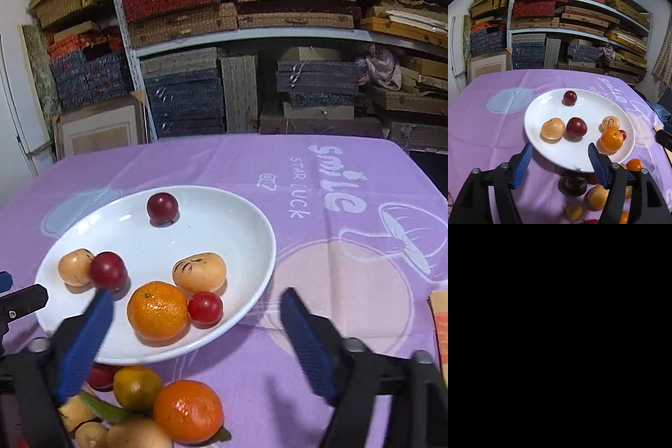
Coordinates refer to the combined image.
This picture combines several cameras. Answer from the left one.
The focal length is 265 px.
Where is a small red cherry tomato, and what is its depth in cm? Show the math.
Pixel: (205, 308)
Edge pixels: (188, 310), (223, 310)
Apparent size = 223 - 188 = 35 px
Physical size ≈ 2.7 cm
Distance = focal length · physical size / apparent size = 265 · 2.7 / 35 = 20.4 cm
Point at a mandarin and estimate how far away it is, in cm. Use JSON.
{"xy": [158, 312], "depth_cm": 18.5}
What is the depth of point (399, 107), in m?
0.811
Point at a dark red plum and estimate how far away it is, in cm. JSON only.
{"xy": [108, 270], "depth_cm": 24.1}
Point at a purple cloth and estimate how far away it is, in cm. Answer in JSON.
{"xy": [351, 182], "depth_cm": 36.9}
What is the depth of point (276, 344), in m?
0.195
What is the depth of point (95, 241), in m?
0.331
